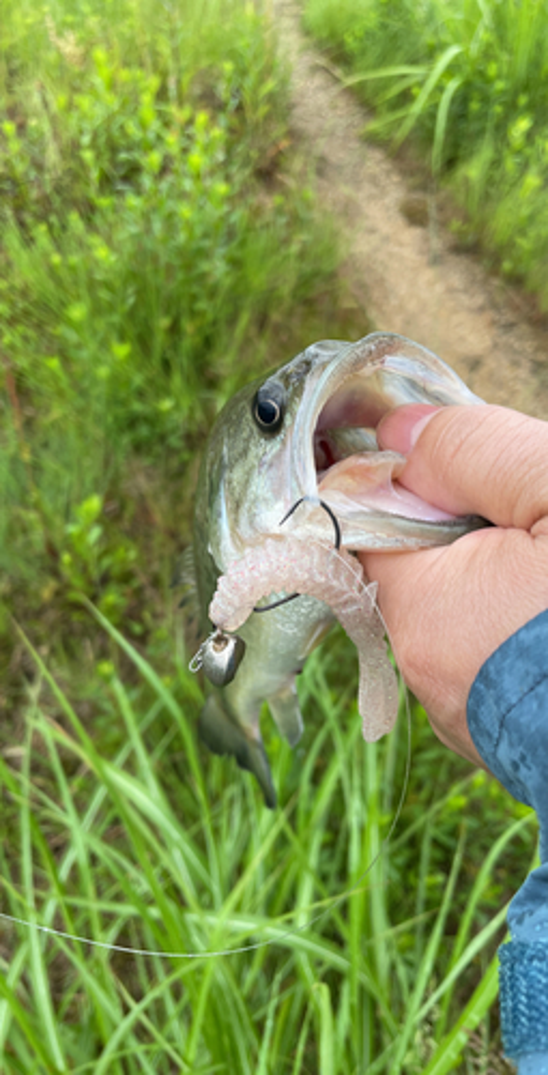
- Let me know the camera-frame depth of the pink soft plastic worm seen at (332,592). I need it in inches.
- 6.9 inches, roughly.
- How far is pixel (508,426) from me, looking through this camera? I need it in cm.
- It's 17.7 centimetres away.
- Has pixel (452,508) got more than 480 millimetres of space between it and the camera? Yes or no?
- no
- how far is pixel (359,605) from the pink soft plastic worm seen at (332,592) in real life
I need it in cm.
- Roughly 1.0 centimetres.
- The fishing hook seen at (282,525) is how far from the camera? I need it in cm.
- The camera is 19.1 centimetres from the fishing hook seen at (282,525).
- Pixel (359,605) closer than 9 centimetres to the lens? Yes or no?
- no
